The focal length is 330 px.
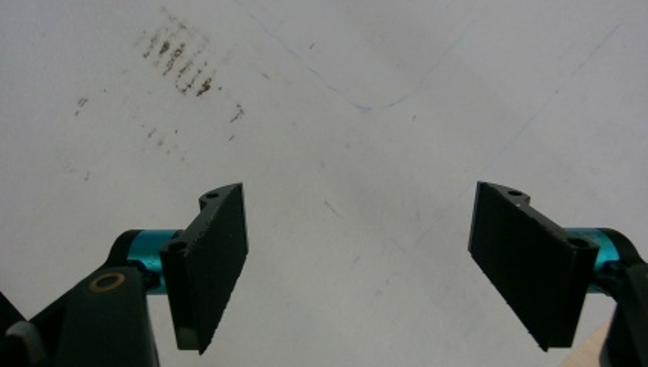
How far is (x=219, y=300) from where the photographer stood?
8.2 centimetres

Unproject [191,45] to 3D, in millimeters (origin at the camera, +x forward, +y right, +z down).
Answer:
(251, -100, -105)

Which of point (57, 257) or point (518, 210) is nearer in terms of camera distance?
point (518, 210)

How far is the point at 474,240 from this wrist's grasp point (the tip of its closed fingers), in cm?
4.3

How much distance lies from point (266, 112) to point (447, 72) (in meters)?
0.13

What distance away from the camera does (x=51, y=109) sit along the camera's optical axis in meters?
0.27

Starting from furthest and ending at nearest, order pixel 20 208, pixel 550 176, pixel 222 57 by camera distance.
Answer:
pixel 20 208, pixel 222 57, pixel 550 176

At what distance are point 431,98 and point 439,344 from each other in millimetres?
171

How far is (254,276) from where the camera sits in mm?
245

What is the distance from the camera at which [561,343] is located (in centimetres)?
7.1

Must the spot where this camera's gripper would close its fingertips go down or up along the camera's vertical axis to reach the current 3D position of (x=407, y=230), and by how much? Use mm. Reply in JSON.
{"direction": "down", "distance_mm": 26}

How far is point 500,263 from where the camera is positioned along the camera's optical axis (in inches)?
3.51

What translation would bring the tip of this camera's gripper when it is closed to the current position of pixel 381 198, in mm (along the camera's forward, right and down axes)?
(122, 32, 4)

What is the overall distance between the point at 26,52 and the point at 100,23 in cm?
6.8

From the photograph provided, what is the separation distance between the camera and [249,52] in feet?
0.80

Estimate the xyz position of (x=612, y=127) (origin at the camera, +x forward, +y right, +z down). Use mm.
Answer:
(217, 190, -36)

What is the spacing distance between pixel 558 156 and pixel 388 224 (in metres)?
0.12

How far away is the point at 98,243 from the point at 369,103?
0.24m

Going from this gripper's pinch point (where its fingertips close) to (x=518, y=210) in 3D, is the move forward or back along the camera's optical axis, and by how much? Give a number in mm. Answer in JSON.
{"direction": "back", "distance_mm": 31}

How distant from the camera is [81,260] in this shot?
263 millimetres

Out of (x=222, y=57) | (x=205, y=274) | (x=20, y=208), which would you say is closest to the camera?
(x=205, y=274)

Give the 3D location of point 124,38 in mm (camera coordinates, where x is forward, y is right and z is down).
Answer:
(258, -155, -113)

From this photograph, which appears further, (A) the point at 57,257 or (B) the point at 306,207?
(A) the point at 57,257

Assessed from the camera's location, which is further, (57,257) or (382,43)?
(57,257)

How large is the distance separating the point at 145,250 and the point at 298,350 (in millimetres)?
199

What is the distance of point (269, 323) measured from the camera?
0.24 meters

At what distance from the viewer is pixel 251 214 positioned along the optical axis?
0.24 m
